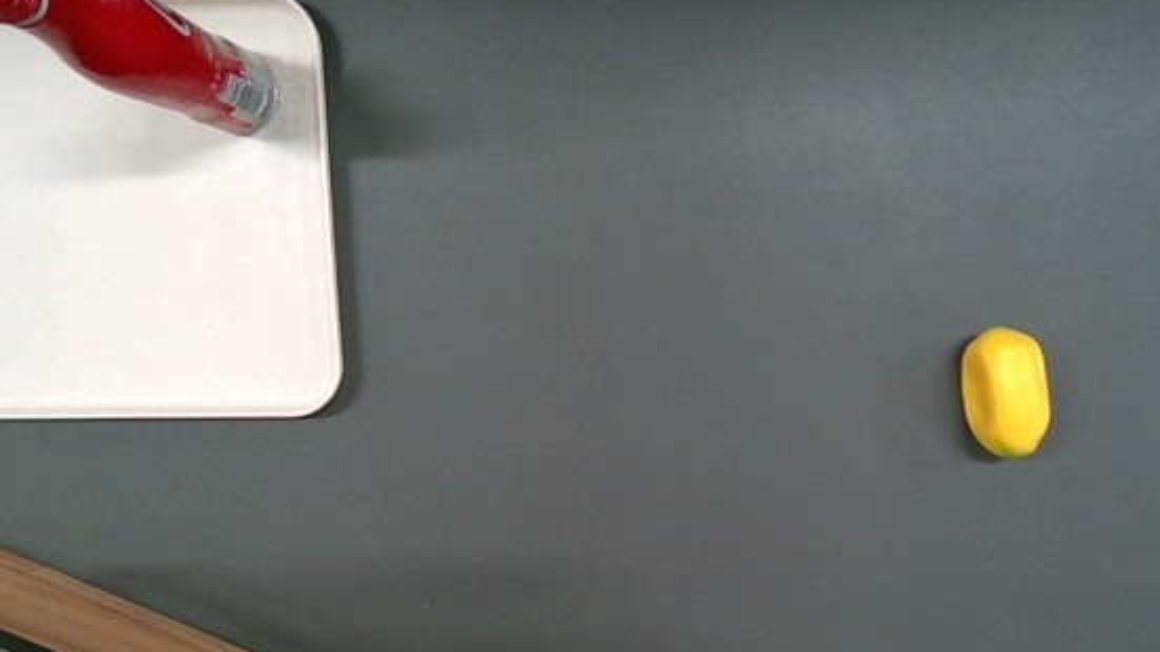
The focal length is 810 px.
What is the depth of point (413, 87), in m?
0.514
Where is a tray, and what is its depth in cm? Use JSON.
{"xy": [171, 287], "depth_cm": 52.9}
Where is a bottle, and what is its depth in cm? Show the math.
Pixel: (110, 32)
Endpoints: (109, 87), (153, 1)
Apparent span = √((153 - 109)² + (87 - 1)²) = 97 px
Real span ≈ 4.8 cm
Depth = focal length · real span / apparent span = 810 · 4.8 / 97 = 40.1 cm
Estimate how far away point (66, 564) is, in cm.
55.1
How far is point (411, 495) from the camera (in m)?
0.545
